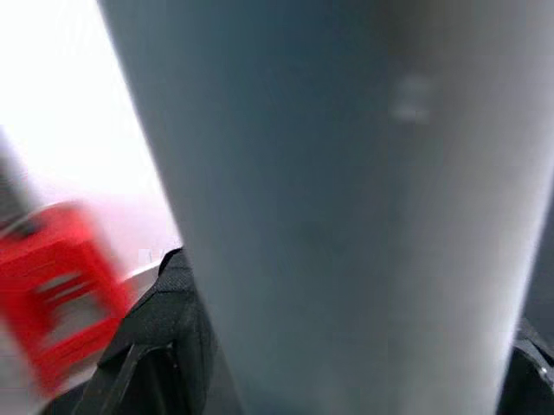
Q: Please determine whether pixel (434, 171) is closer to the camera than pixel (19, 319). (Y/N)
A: Y
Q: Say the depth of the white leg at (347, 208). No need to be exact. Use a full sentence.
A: The z-distance from the camera to the white leg at (347, 208) is 48 mm.
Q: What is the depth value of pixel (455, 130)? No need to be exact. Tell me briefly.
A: Looking through the camera, pixel (455, 130) is about 47 mm away.
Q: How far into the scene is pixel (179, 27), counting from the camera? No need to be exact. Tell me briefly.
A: Measured from the camera, pixel (179, 27) is 45 mm away.
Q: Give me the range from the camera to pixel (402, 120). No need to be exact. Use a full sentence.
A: Seen from the camera, pixel (402, 120) lies at a depth of 46 mm.
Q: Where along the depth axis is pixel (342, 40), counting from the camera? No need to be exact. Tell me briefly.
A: The camera sees pixel (342, 40) at a depth of 43 mm.
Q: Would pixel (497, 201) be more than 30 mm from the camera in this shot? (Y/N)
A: Y
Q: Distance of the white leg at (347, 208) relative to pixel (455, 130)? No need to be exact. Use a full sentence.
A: A straight line from pixel (455, 130) to the white leg at (347, 208) would be 18 mm long.
